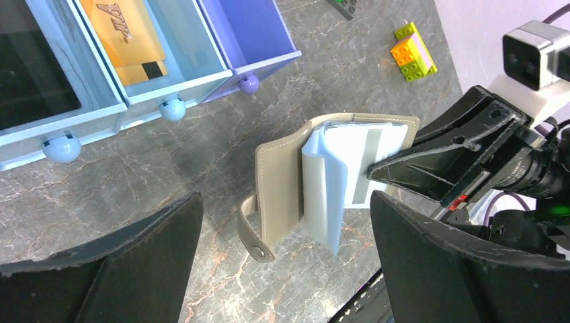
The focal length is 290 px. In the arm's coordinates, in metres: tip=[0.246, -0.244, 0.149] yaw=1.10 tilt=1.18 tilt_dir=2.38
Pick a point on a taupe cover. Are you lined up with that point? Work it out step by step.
Taupe cover: at (279, 195)
Spot straight below the gripper: (198, 209)
Offset right in the image: about 0.030 m
Offset up in the image: about 0.007 m
Image right, in the arm's axes = (cos(yaw), sin(yaw)) = (cos(1.10), sin(1.10)) = (0.454, 0.891)
Image up, in the arm's axes = (-sin(yaw), cos(yaw)) = (-0.891, 0.454)
Move = offset right * image right + offset up * image up = 0.030 * (0.454, 0.891) + 0.007 * (-0.891, 0.454) = (0.007, 0.030) m
Goal = tip + move = (0.246, -0.244) + (0.007, 0.030) = (0.253, -0.214) m
Distance to move = sqrt(0.007^2 + 0.030^2) = 0.031 m
Lined up (within 0.02 m)? 0.031 >= 0.02, so no
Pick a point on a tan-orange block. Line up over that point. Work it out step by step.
Tan-orange block: at (131, 37)
Spot straight below the gripper: (198, 209)
Offset right in the image: about -0.070 m
Offset up in the image: about 0.139 m
Image right, in the arm's axes = (cos(yaw), sin(yaw)) = (cos(1.10), sin(1.10)) = (0.454, 0.891)
Image up, in the arm's axes = (-sin(yaw), cos(yaw)) = (-0.891, 0.454)
Move = offset right * image right + offset up * image up = -0.070 * (0.454, 0.891) + 0.139 * (-0.891, 0.454) = (-0.156, 0.001) m
Goal = tip + move = (0.246, -0.244) + (-0.156, 0.001) = (0.090, -0.243) m
Distance to move = sqrt((-0.156)^2 + 0.001^2) = 0.156 m
Lined up before moving (within 0.02 m)? 0.156 >= 0.02, so no
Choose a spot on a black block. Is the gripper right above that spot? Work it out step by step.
Black block: at (27, 75)
Spot straight below the gripper: (198, 209)
Offset right in the image: about -0.128 m
Offset up in the image: about 0.088 m
Image right, in the arm's axes = (cos(yaw), sin(yaw)) = (cos(1.10), sin(1.10)) = (0.454, 0.891)
Image up, in the arm's axes = (-sin(yaw), cos(yaw)) = (-0.891, 0.454)
Move = offset right * image right + offset up * image up = -0.128 * (0.454, 0.891) + 0.088 * (-0.891, 0.454) = (-0.137, -0.074) m
Goal = tip + move = (0.246, -0.244) + (-0.137, -0.074) = (0.109, -0.318) m
Distance to move = sqrt((-0.137)^2 + (-0.074)^2) = 0.156 m
Lined up (within 0.02 m)? 0.156 >= 0.02, so no
